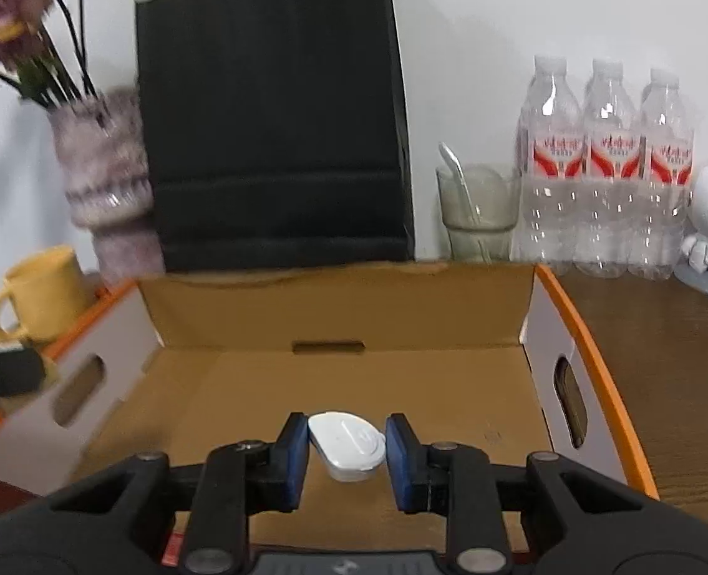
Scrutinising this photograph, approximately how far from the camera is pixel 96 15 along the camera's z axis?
0.462 meters

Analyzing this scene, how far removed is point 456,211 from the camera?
0.444m

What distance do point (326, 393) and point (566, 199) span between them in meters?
0.296

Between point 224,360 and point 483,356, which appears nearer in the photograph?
point 483,356

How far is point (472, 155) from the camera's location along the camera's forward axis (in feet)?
1.554

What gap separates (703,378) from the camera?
0.921 feet

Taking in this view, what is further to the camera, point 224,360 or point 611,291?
point 611,291

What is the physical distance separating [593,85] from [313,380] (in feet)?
1.272

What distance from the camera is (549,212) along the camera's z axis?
429 mm

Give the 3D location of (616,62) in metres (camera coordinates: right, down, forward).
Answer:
(0.258, -0.226, 0.365)

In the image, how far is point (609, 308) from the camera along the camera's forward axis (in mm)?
389

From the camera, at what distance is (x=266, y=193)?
415 mm

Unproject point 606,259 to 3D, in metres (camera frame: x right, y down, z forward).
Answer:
(0.269, -0.033, 0.444)

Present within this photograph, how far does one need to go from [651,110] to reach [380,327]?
1.151 ft

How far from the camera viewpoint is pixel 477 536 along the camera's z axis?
0.061 m

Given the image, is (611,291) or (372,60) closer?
(372,60)

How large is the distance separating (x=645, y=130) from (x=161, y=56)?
473mm

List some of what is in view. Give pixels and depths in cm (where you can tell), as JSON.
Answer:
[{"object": "small white rounded case", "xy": [349, 443]}, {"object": "box", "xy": [339, 308], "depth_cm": 35.0}, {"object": "glass", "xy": [478, 212]}]
